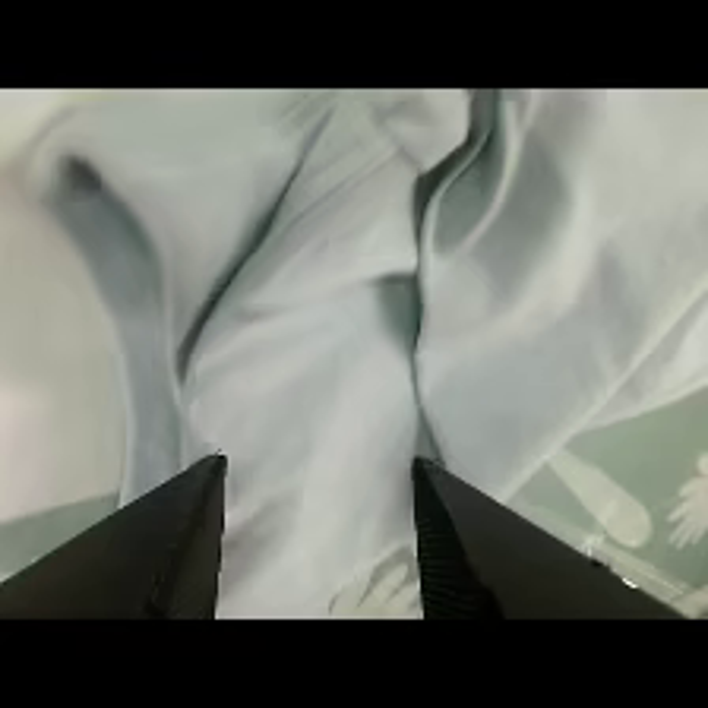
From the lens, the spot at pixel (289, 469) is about 23.8 cm away.
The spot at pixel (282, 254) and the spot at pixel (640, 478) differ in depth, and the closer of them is the spot at pixel (282, 254).
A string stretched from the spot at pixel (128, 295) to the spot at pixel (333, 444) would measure 9.1 cm.
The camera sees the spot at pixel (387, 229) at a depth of 21.5 cm.
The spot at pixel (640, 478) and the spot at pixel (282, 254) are 27.7 cm apart.
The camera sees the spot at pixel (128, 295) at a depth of 18.2 cm.
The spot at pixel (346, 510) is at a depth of 26.7 cm.
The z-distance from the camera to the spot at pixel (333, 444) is 24.5 cm.
